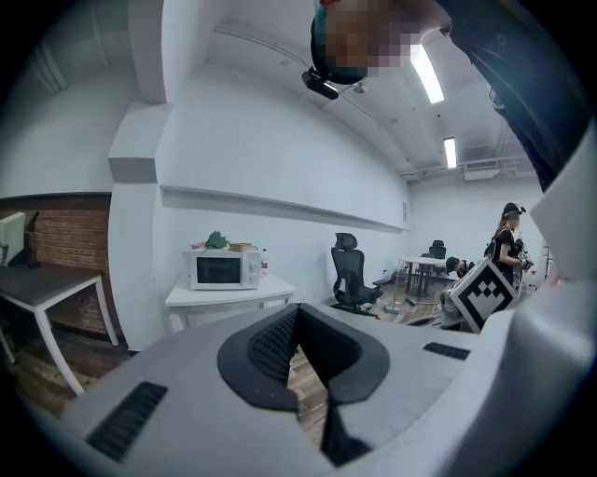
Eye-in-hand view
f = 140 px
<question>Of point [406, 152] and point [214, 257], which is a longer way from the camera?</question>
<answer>Point [406, 152]</answer>
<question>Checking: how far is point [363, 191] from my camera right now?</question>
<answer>2.22 m</answer>
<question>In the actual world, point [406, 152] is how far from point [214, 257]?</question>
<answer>4.35 m</answer>
